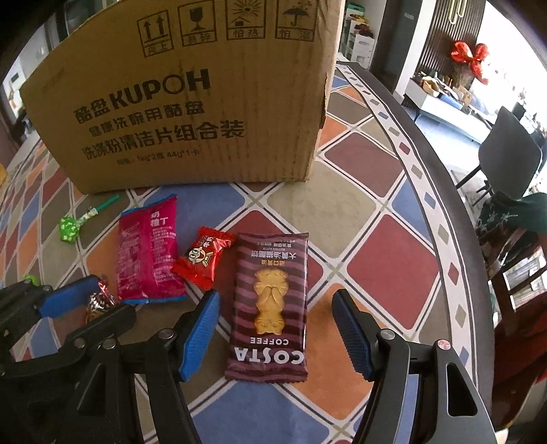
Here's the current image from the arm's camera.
As for the Costa biscuit packet near 270,304 and the point at 361,336, the farther away is the Costa biscuit packet near 270,304.
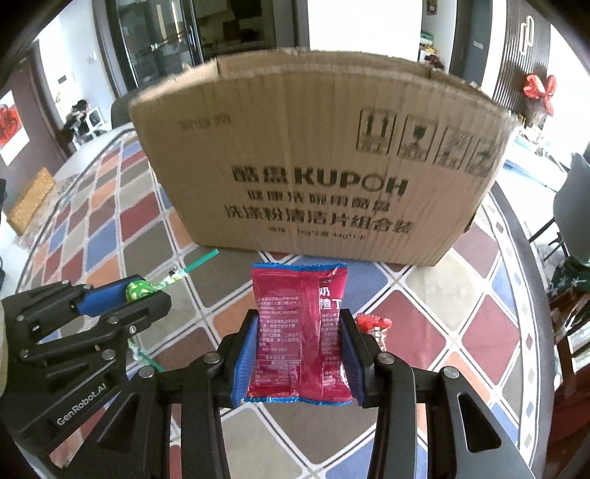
As for the point at 330,228 and the point at 233,119, the farther away is the point at 330,228.
